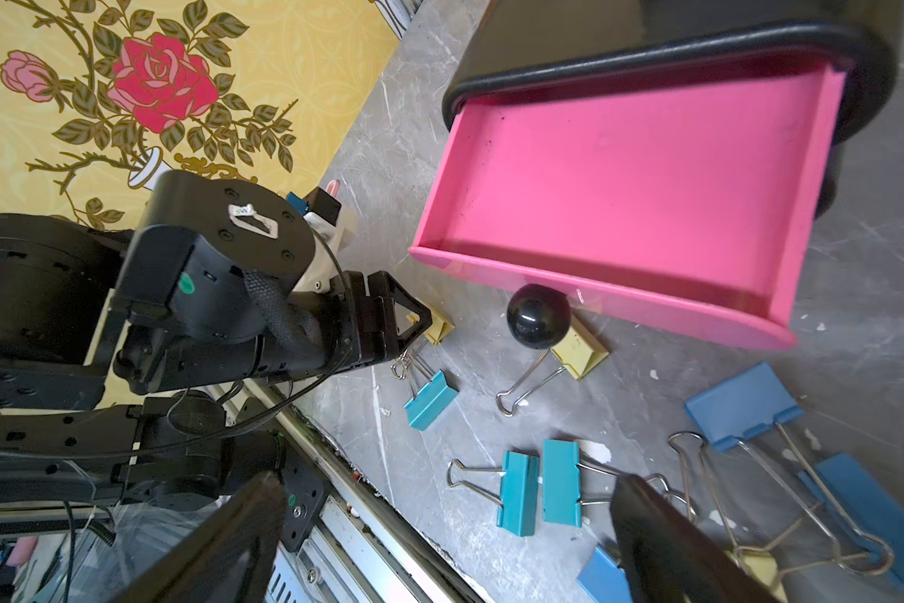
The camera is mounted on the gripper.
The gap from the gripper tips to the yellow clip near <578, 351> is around 21.1 centimetres.
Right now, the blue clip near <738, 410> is 21.9 centimetres from the gripper tips.
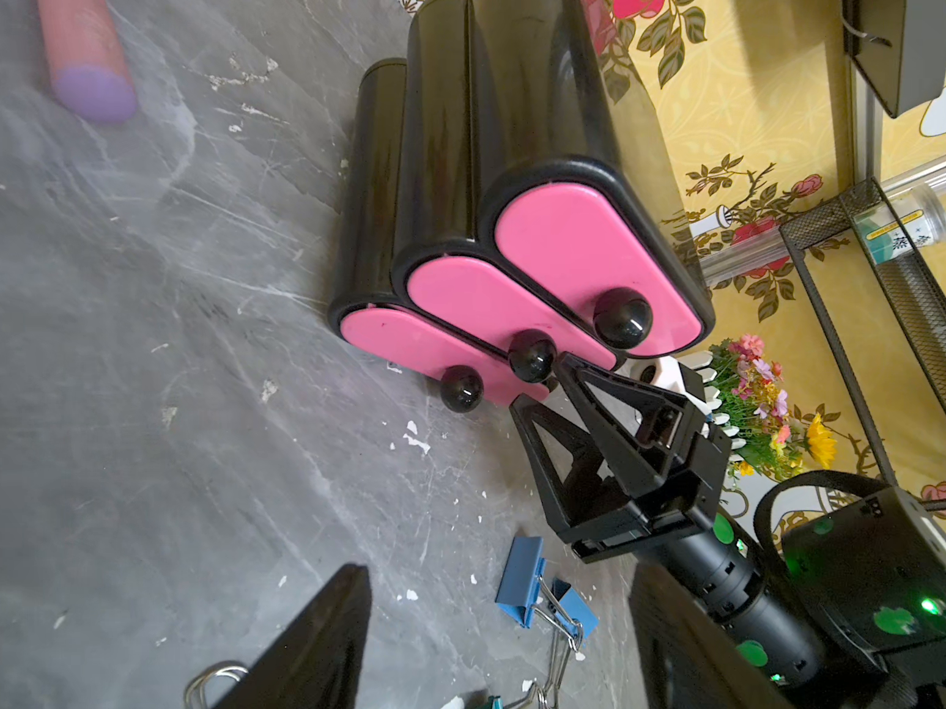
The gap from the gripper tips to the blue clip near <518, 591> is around 23.0 centimetres.
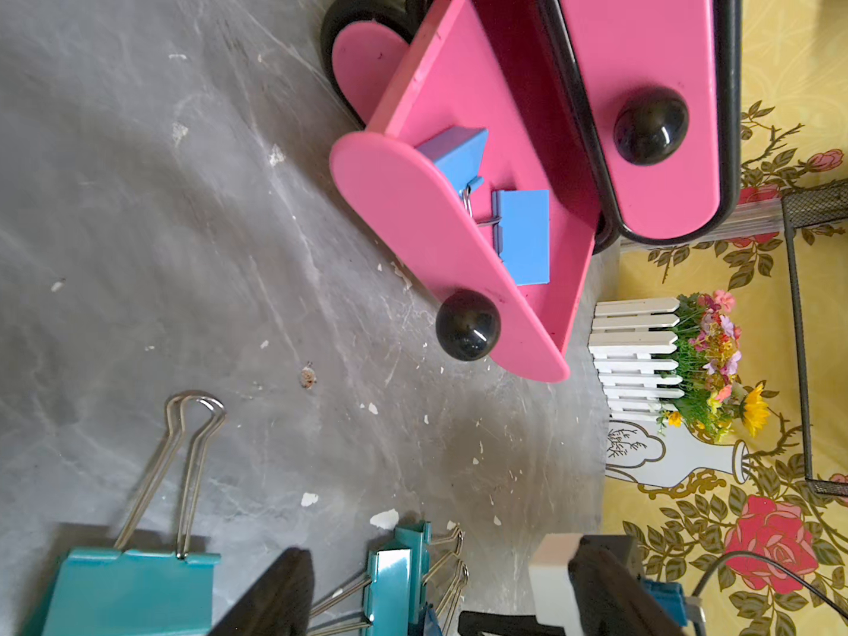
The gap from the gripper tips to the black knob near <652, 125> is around 18.7 centimetres.
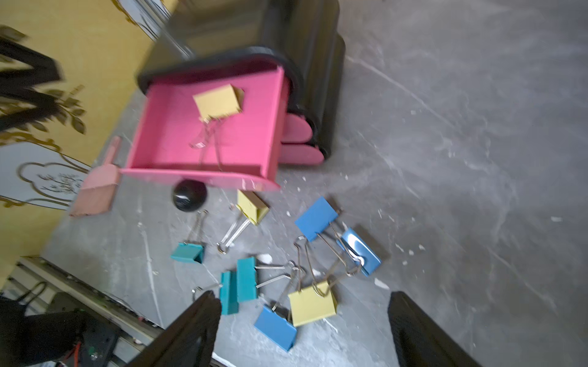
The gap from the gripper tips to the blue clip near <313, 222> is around 18.2 centimetres.
